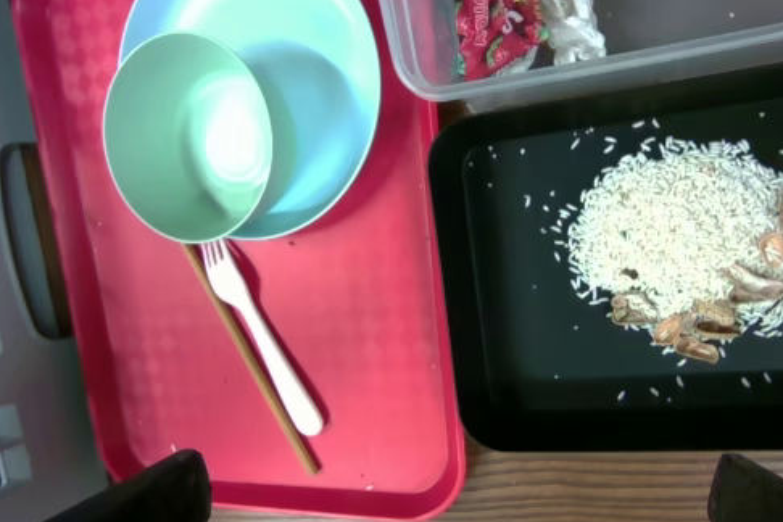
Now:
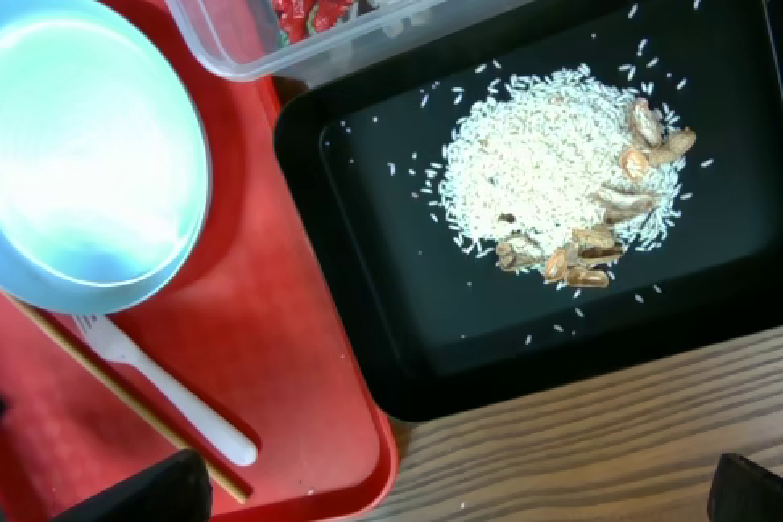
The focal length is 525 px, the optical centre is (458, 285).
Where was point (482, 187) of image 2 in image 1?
[612, 238]
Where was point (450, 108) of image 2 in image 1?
[598, 156]
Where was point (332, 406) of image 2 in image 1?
[412, 412]
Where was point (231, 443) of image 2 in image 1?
[309, 423]
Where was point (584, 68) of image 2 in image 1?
[743, 144]
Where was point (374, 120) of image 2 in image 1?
[522, 151]
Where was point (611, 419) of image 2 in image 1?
[686, 495]
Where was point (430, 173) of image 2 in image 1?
[564, 213]
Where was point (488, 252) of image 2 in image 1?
[603, 301]
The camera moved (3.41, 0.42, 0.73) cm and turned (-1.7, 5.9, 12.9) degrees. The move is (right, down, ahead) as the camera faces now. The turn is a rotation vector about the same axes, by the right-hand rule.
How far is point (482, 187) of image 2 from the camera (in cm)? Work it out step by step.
Same point in image 1: (612, 238)
Lens distortion: small
Without the rotation = (612, 238) rotated by (1.7, -5.9, -12.9) degrees = (540, 197)
Disparity in x = 540 − 482 = 58 px
Pixels from centre = 540 − 458 = 82 px
Depth = (focal length × move right − pixels from centre × move ahead) / disparity = (525 × 3.41 − 82 × 0.73) / 58 = (1790.25 − 59.86) / 58 = 1730.39 / 58 = 29.8 cm
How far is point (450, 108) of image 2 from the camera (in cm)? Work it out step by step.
Same point in image 1: (598, 156)
Lens distortion: small
Without the rotation = (598, 156) rotated by (1.7, -5.9, -12.9) degrees = (509, 120)
Disparity in x = 509 − 450 = 59 px
Pixels from centre = 509 − 458 = 51 px
Depth = (focal length × move right − pixels from centre × move ahead) / disparity = (525 × 3.41 − 51 × 0.73) / 59 = (1790.25 − 37.23) / 59 = 1753.02 / 59 = 29.7 cm
